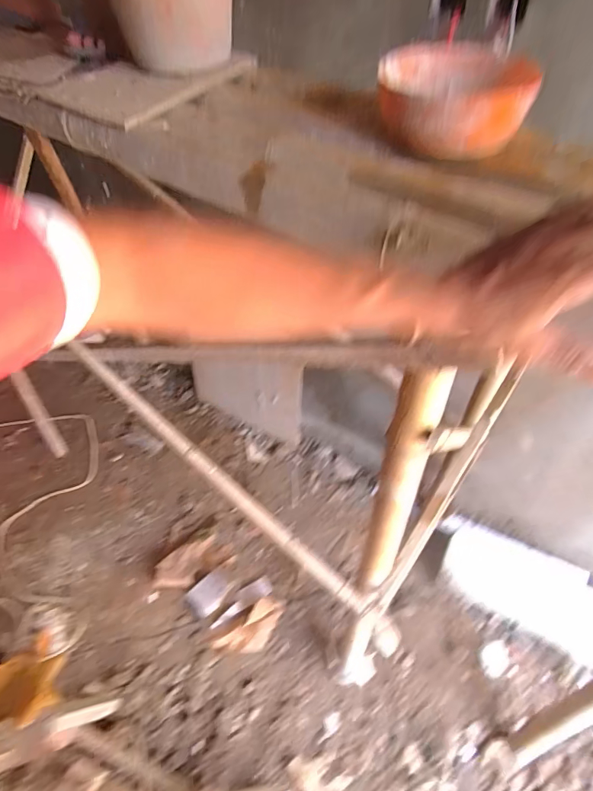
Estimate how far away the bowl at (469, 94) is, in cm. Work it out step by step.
Opposite edges: (377, 89), (540, 89)
Real size ≈ 19.4 cm
Apparent size = 540 − 377 = 163 px
Focal length ≈ 420 px
Depth = focal length × real size / apparent size = 420 × 19.4 / 163 = 50.0 cm
